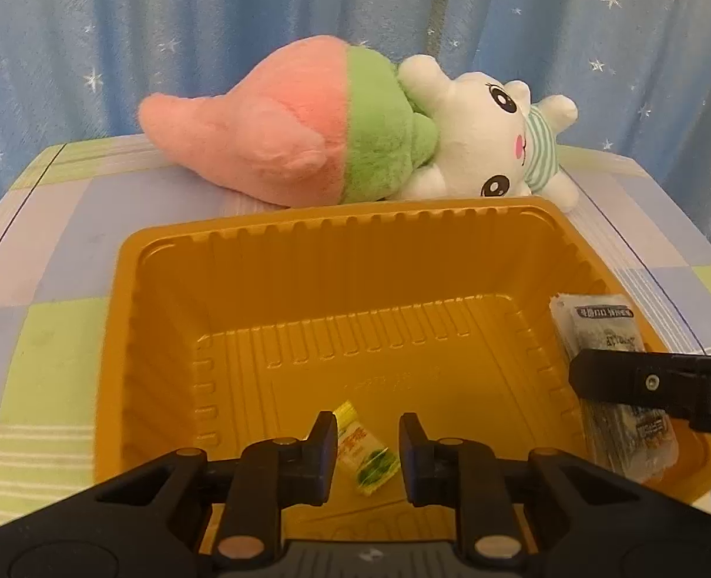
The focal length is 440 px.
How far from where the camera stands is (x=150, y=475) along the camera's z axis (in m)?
0.08

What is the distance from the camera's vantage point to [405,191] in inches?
12.53

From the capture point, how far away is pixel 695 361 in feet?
0.29

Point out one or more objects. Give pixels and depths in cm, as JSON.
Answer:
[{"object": "white plush animal", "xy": [488, 137], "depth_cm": 30.7}, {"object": "pink-and-green plush", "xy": [288, 137], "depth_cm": 23.6}, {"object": "orange ribbed plastic tray", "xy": [323, 273], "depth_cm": 25.8}, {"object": "small yellow-green candy packet", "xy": [367, 458], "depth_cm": 19.8}, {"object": "blue star-patterned curtain", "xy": [147, 32], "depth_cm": 40.5}]

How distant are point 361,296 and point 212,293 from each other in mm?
91

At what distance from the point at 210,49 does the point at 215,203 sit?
0.25m

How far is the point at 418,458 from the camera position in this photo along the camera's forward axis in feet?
0.33

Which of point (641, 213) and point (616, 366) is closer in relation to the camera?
point (616, 366)

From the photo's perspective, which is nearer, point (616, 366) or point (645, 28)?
point (616, 366)

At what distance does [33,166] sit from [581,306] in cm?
54.5

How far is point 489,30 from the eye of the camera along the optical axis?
49.0 centimetres

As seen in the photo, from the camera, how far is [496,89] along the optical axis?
0.31 meters

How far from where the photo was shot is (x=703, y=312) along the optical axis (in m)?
0.31

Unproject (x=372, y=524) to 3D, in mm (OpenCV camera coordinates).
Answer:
(7, 110, 185)

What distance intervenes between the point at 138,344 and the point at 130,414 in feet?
0.13

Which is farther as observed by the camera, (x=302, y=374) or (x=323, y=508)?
(x=302, y=374)

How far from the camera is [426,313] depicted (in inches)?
11.14

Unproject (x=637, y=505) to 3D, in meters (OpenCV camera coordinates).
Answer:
(0.051, 0.038, 0.060)
